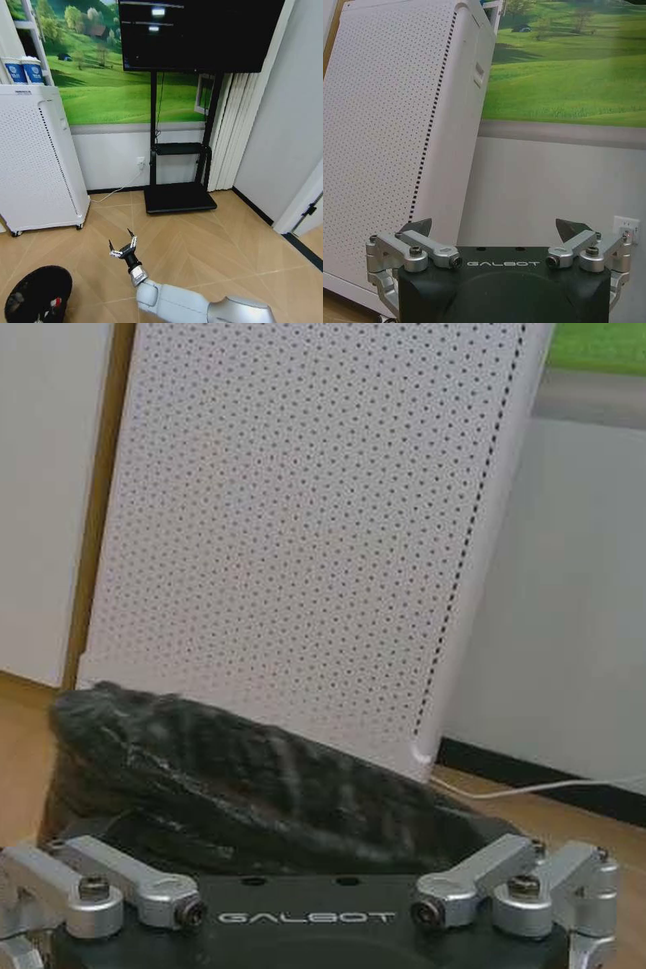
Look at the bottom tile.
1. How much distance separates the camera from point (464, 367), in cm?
roughly 80.6 cm
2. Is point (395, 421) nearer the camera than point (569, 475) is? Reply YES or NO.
YES
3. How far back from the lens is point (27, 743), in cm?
roughly 94.0 cm
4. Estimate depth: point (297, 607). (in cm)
roughly 88.5 cm
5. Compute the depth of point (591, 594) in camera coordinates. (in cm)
roughly 124.1 cm
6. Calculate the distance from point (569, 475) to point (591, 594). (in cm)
roughly 22.0 cm
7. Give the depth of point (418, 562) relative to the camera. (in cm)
roughly 83.9 cm
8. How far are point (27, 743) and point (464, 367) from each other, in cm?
roughly 79.7 cm
